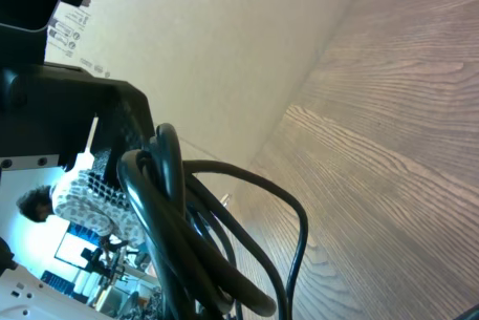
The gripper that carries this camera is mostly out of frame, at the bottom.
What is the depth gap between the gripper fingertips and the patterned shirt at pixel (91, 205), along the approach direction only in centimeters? About 10.6 centimetres
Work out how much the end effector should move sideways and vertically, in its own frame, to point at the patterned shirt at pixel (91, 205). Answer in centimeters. Left by 6.0 centimetres / down by 2.2 centimetres
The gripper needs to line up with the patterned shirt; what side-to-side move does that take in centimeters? Left by 6.0 centimetres
